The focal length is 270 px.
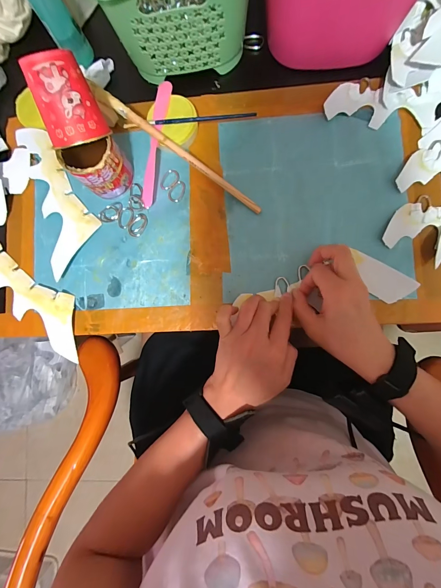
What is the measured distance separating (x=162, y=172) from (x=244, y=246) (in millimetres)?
152

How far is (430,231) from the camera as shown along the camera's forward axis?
0.34m

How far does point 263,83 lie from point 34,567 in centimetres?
72.8

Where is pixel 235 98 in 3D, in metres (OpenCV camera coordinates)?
(0.020, -0.265, 0.370)

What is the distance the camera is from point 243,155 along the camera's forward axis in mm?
365

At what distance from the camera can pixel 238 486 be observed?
22.3 cm

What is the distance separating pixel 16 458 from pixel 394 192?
4.914 ft

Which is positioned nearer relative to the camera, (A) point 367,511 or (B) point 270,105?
(A) point 367,511

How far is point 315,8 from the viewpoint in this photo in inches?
10.97

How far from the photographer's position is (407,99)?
13.70 inches

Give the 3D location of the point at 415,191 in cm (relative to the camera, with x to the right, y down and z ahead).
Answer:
(24.5, -12.9, 34.4)

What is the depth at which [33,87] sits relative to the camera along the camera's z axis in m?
0.26

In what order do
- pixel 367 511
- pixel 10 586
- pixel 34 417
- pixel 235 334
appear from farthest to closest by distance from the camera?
1. pixel 34 417
2. pixel 10 586
3. pixel 235 334
4. pixel 367 511

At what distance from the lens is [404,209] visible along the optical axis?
338 millimetres

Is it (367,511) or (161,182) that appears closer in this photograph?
(367,511)

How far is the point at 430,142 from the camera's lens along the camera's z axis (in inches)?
13.53

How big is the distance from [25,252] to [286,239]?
0.36m

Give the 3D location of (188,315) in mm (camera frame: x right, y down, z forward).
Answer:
(-42, 28, 357)

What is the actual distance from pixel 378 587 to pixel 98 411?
385 mm

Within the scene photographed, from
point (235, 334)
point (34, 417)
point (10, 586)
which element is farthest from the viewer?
point (34, 417)

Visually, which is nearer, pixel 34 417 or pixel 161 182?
pixel 161 182

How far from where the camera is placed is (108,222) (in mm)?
374

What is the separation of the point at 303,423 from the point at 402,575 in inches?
6.75
